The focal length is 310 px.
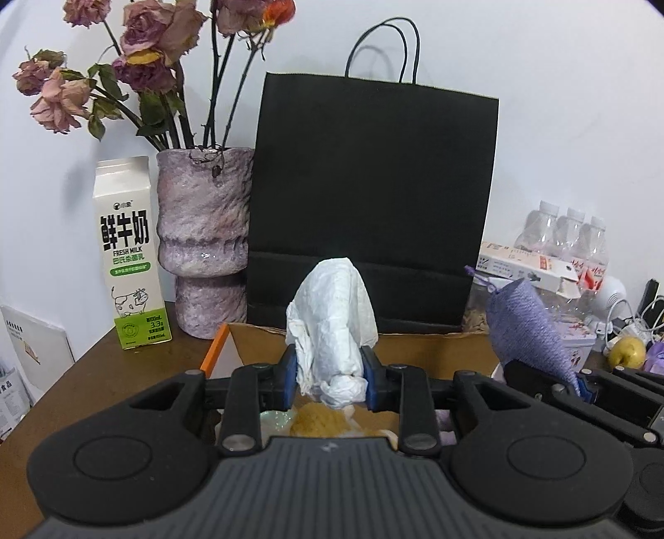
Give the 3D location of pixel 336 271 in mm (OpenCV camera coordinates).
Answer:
(3, -2, 150)

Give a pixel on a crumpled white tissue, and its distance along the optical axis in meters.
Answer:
(332, 319), 0.127 meters

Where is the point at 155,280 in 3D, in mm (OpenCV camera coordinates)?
(-212, 5, 333)

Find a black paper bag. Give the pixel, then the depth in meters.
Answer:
[374,199], 0.311 meters

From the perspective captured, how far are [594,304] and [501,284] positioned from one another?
0.273 metres

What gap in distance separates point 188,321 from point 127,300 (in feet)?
0.290

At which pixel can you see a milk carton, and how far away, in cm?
[129, 253], 30.2 cm

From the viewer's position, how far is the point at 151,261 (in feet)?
1.057

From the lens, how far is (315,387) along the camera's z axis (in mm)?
121

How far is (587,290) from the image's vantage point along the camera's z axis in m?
0.385

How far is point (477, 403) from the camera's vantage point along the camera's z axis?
73 mm

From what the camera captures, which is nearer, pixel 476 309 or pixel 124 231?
pixel 124 231

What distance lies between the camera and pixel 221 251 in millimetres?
337

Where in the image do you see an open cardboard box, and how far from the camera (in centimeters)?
(436, 353), 31.9 centimeters

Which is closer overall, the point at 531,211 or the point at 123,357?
the point at 123,357

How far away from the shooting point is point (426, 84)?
0.356 m

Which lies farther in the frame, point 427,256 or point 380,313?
point 380,313

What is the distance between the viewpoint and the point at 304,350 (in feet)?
0.427

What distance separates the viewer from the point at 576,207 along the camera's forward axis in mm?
392

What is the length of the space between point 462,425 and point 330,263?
101mm

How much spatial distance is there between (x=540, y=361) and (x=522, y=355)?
13 mm
